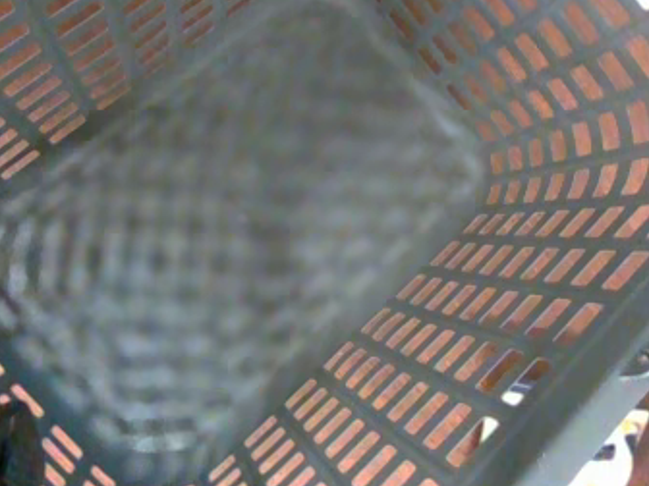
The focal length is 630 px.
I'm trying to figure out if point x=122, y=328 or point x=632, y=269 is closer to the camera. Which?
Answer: point x=632, y=269
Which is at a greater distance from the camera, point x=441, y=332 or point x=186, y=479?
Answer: point x=186, y=479
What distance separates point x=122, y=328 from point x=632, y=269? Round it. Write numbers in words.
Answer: thirty-two centimetres
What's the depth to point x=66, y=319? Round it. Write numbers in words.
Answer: forty-three centimetres
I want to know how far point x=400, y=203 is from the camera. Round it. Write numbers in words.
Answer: forty-eight centimetres
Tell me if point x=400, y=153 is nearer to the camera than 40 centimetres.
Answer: no
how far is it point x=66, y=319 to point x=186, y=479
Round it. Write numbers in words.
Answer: fourteen centimetres
